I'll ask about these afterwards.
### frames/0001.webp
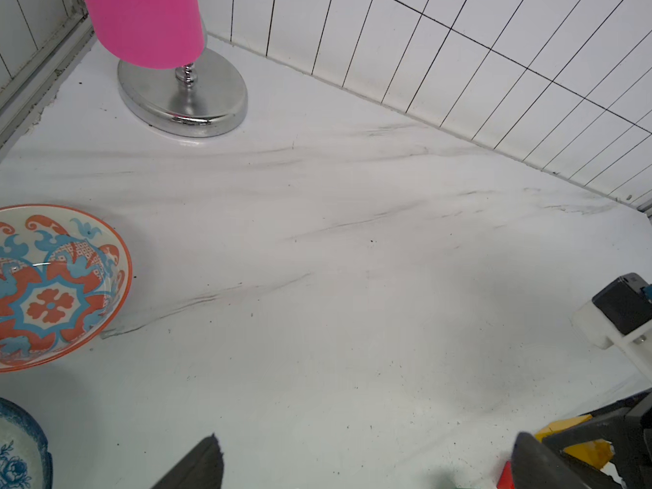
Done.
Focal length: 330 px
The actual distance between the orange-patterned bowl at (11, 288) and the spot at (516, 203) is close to 66.2 centimeters.
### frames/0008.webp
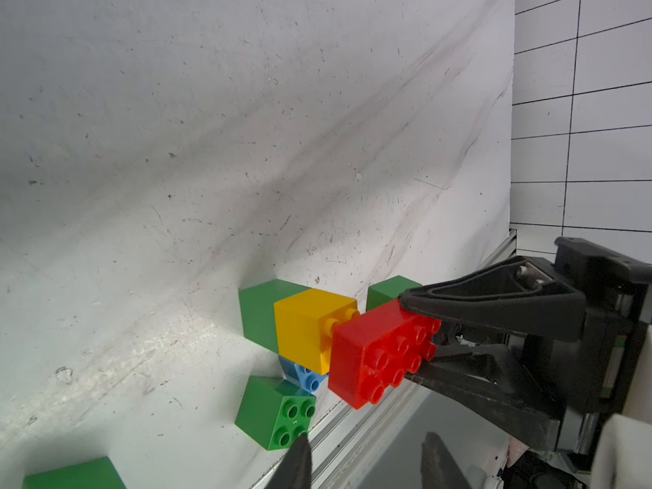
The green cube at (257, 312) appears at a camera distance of 21.1 centimeters.
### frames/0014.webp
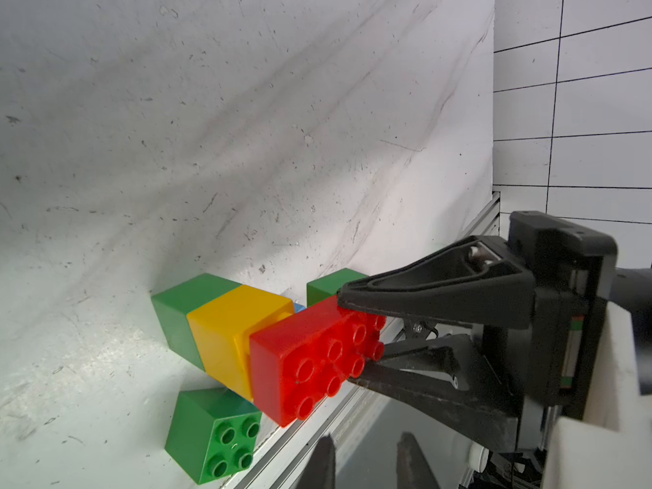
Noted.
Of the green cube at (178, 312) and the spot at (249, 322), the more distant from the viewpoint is the green cube at (178, 312).
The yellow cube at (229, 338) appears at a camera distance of 13.5 centimeters.
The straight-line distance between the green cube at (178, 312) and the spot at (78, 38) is 11.6 centimeters.
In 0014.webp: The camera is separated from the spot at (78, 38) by 15.1 centimeters.
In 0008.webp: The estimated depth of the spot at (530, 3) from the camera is 54.8 centimeters.
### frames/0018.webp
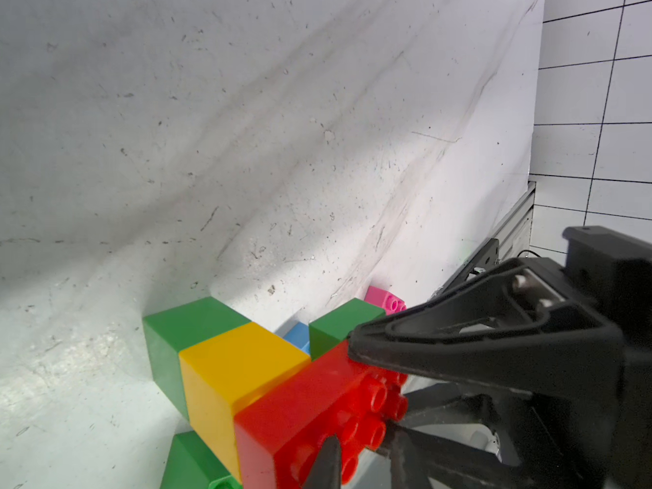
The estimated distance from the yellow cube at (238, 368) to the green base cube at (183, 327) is 4.0 centimeters.
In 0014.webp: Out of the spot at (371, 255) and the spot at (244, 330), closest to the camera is the spot at (244, 330).
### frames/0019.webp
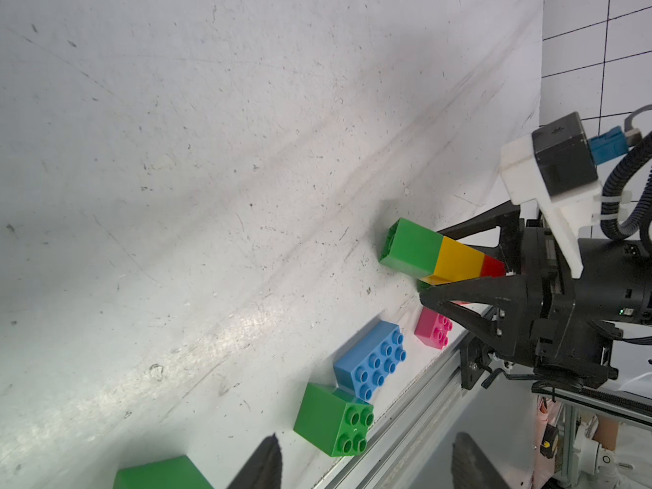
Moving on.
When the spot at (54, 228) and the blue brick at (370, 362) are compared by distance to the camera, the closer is the spot at (54, 228).
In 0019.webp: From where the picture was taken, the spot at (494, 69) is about 43.2 centimeters away.
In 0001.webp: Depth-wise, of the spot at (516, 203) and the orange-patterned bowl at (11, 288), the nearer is the orange-patterned bowl at (11, 288).
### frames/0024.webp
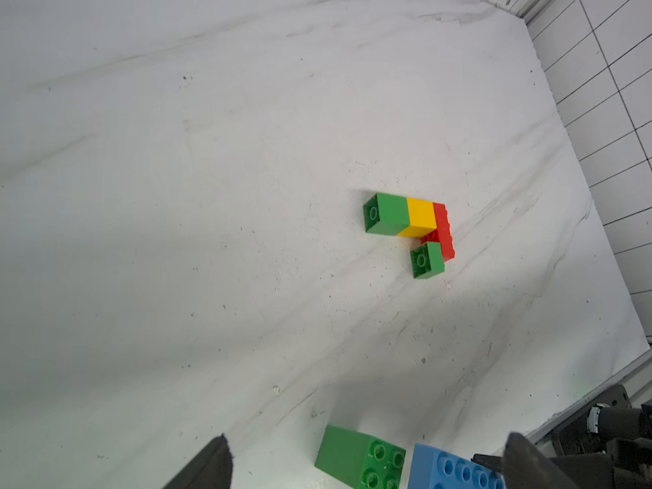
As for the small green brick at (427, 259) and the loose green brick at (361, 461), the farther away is the small green brick.
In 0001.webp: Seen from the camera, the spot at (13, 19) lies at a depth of 41.7 centimeters.
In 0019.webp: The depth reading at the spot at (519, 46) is 49.5 centimeters.
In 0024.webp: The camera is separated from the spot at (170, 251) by 27.6 centimeters.
